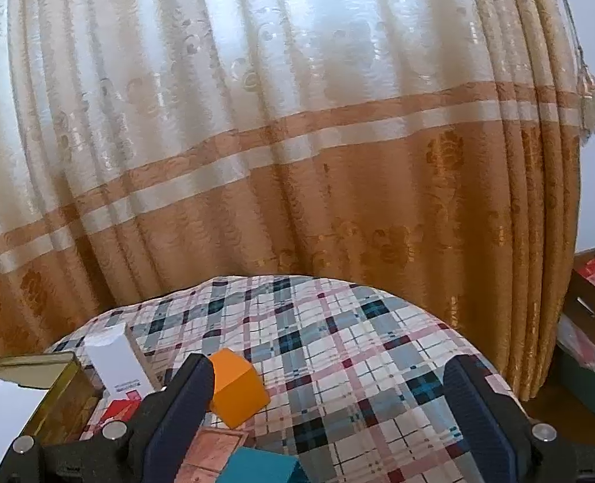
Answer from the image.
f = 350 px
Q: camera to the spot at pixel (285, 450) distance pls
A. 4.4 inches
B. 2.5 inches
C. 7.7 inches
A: C.
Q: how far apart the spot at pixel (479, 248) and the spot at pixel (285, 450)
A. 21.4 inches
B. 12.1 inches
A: A.
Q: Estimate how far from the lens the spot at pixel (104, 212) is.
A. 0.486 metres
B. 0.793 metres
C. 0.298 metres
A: A.
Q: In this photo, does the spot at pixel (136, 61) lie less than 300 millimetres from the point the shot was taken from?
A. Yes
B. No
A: B.
